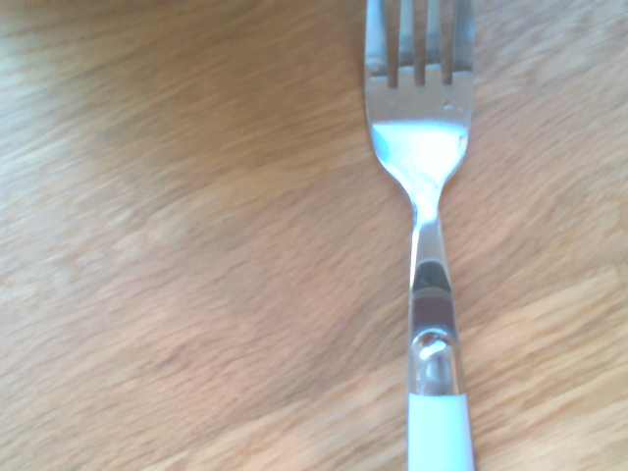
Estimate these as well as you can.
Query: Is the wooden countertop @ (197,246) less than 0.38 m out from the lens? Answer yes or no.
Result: Yes
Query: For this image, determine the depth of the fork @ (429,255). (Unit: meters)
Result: From the viewpoint of this photo, the fork @ (429,255) is 0.152 m away.
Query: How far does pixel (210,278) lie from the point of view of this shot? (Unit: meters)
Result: From the lens, pixel (210,278) is about 0.159 m away.
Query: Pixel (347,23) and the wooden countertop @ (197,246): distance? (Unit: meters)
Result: Pixel (347,23) and the wooden countertop @ (197,246) sit about 0.072 m from each other.
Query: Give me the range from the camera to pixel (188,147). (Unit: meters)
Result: Pixel (188,147) sits 0.160 m from the camera.
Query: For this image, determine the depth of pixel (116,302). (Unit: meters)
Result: The camera is separated from pixel (116,302) by 0.160 m.
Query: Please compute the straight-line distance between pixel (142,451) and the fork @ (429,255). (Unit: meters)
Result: The segment joining pixel (142,451) and the fork @ (429,255) has a length of 0.091 m.
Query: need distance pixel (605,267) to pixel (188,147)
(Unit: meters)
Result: distance from pixel (605,267) to pixel (188,147) is roughly 0.114 m
